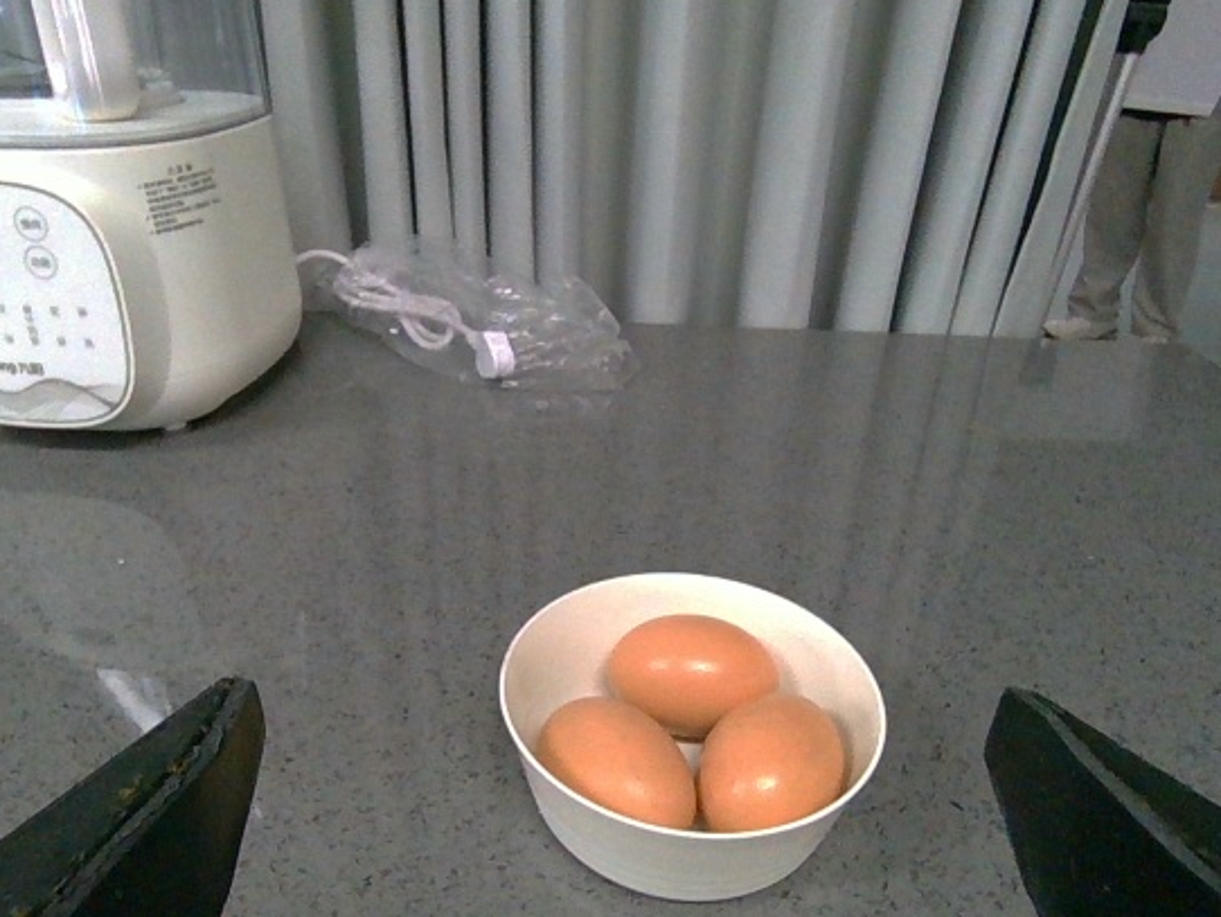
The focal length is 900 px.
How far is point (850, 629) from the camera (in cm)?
37.7
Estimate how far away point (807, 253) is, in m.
0.688
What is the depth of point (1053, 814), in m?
0.089
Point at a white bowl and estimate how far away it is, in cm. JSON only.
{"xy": [559, 652], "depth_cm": 31.0}
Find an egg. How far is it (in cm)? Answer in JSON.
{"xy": [598, 742], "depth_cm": 26.7}
